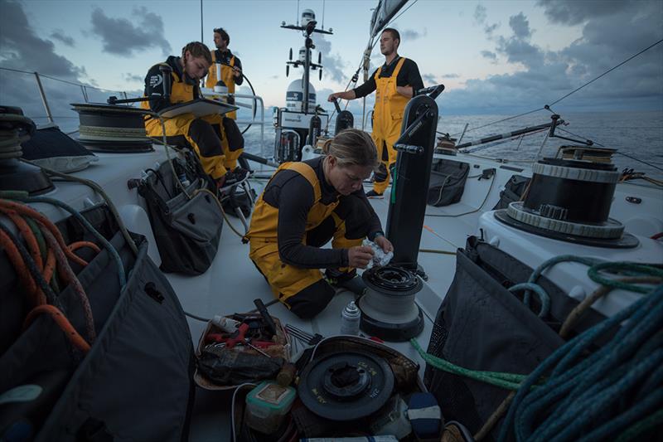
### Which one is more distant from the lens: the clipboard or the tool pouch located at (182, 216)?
the clipboard

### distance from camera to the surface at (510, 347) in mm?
around 766 millimetres

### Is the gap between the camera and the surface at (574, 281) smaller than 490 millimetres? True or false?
false

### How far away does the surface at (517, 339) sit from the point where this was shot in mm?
around 753 millimetres

